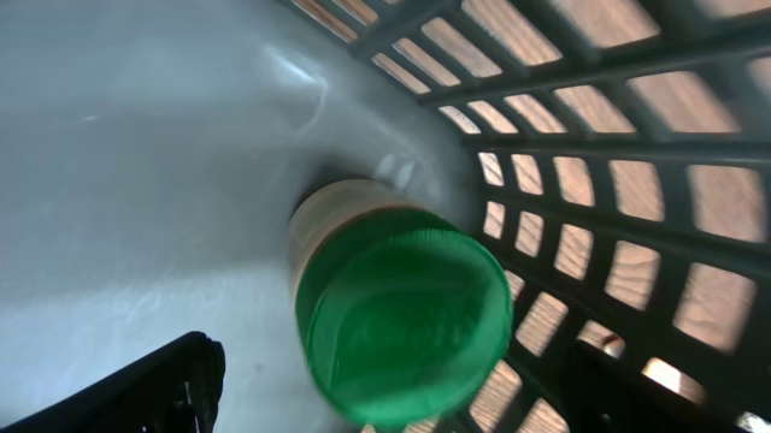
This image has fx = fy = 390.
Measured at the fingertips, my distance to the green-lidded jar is 0.7 in.
